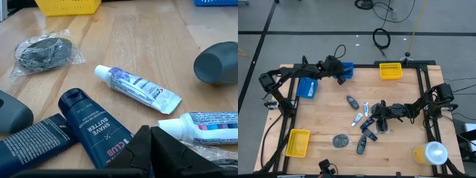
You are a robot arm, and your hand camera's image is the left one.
Straight-line distance, gripper fingertips to the grey bottle at (228, 61) (cm)?
12.1 cm
